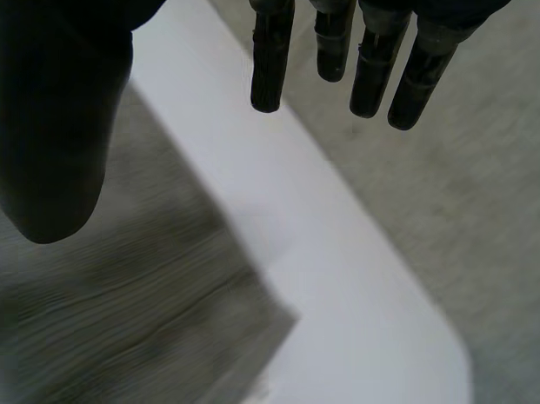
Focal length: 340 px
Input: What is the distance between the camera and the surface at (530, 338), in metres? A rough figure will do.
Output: 0.56 metres
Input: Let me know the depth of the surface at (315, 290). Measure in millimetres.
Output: 447 millimetres
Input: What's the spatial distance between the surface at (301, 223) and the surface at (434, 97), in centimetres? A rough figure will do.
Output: 30 centimetres
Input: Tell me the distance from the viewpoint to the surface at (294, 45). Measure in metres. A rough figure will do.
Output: 0.64 metres
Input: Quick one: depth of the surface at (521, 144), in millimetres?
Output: 510 millimetres
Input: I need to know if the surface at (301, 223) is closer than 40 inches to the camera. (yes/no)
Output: yes
